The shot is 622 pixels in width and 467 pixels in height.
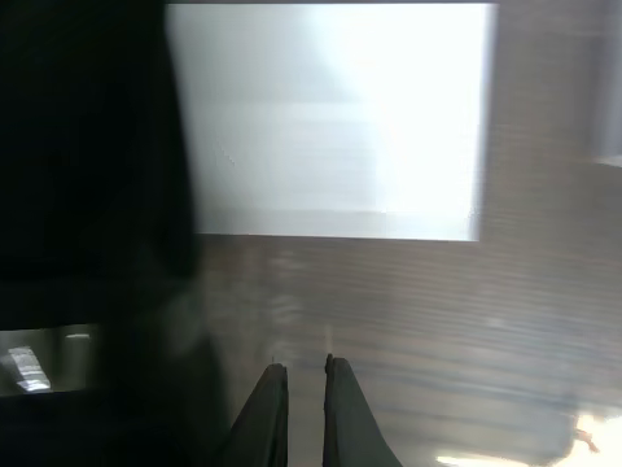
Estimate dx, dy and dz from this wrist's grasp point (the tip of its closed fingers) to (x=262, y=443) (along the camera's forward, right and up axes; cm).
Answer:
(-3.4, -0.2, 0.4)

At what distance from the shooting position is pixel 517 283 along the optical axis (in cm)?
14.0

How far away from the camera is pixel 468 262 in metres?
0.14

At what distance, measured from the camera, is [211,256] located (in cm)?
13.7

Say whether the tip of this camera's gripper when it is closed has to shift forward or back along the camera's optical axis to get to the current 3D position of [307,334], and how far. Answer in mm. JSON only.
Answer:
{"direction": "forward", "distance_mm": 46}

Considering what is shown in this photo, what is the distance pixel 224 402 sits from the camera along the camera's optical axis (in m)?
0.14

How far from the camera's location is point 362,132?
0.435 ft

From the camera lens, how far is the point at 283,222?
0.446 feet

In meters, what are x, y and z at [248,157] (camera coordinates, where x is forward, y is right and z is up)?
(0.134, -0.020, 0.024)

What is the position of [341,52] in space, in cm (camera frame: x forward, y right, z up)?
(12.9, 0.9, 5.6)

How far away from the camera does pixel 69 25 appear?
4.99 inches

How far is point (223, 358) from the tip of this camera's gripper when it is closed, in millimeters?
53

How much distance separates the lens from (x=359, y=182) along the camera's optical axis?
134 mm

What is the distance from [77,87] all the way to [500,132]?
0.441 feet

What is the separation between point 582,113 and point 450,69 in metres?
0.04

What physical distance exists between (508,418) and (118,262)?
14.2 cm

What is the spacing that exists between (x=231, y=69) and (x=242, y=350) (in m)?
0.09

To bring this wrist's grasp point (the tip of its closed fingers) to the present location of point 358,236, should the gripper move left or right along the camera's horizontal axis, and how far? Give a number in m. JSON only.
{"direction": "right", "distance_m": 0.020}

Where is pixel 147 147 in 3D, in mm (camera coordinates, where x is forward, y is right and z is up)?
(133, -53, 28)

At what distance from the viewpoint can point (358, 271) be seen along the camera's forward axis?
13.8 cm

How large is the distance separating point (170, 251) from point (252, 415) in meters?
0.08

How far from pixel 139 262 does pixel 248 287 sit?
0.04m
